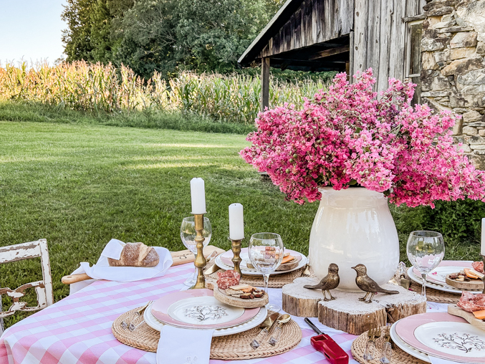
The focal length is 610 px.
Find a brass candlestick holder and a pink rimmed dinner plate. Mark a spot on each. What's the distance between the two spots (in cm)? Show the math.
Brass candlestick holder: pixel (199, 252), depth ≈ 158.5 cm
Pink rimmed dinner plate: pixel (199, 311), depth ≈ 135.4 cm
Gap across the image ≈ 11.5 cm
Depth gap = 158.5 − 135.4 = 23.1 cm
Straight-line distance = √(gap across the image² + depth gap²) = √(11.5² + 23.1²) = 25.8 cm
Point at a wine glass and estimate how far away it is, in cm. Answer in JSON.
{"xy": [191, 240], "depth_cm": 160.1}
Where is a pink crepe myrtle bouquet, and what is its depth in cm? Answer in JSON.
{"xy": [365, 147], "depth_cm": 124.1}
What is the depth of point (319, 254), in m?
1.42
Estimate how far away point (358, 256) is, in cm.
137.1
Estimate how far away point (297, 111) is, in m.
1.34
